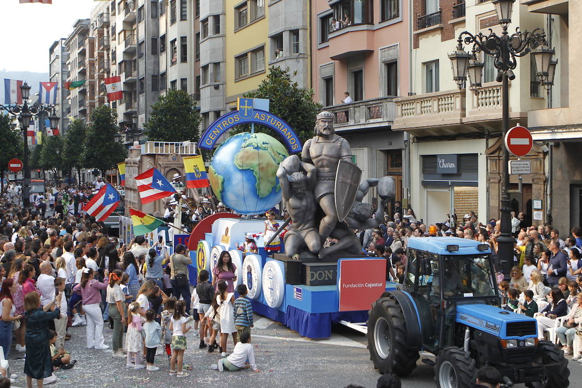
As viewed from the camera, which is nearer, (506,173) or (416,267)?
(416,267)

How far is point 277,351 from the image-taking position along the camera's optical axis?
11584 millimetres

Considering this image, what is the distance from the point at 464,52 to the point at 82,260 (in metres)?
9.06

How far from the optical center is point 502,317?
8.12m

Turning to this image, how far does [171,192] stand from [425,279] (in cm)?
1087

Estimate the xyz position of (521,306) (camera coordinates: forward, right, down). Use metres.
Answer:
(11.17, 3.62, 1.78)

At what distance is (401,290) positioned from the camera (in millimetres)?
9910

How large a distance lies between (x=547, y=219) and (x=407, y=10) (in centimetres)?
1132

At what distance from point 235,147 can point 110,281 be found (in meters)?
5.69

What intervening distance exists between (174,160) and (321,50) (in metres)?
10.1

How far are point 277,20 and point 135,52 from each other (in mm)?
33935

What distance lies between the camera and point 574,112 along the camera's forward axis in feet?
58.6

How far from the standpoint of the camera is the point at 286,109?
26505 millimetres

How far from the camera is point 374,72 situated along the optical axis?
1173 inches

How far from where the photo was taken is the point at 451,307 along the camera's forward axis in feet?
29.2

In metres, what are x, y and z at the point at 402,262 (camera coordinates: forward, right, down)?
(15.75, 2.46, 1.51)

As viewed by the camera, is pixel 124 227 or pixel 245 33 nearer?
pixel 124 227

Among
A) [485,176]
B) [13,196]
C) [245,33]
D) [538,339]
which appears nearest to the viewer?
[538,339]

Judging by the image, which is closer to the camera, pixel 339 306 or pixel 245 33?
pixel 339 306

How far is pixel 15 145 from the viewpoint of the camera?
61.8 m

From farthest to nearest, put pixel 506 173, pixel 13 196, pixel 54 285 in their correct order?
pixel 13 196 > pixel 506 173 > pixel 54 285

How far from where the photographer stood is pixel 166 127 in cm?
4245

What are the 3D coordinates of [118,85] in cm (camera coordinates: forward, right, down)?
(6405, -1526, -962)
